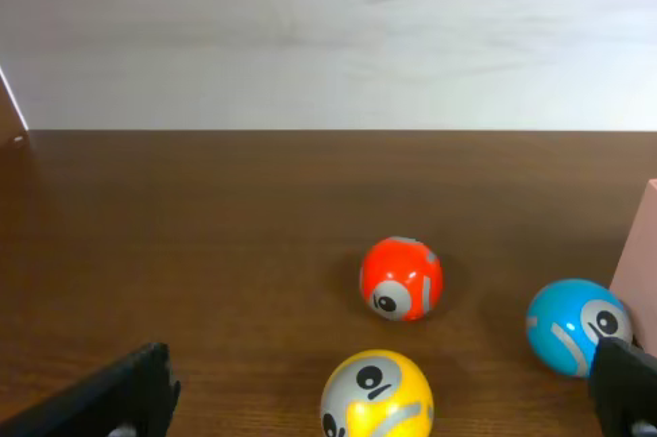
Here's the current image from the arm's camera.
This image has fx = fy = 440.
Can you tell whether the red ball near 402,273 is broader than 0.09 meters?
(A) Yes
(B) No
(B) No

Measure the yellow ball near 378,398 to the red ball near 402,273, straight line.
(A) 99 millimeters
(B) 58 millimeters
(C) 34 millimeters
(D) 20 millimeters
(A) 99 millimeters

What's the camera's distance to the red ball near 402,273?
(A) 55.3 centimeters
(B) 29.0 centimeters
(B) 29.0 centimeters

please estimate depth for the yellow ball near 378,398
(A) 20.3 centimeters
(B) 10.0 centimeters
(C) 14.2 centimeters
(A) 20.3 centimeters

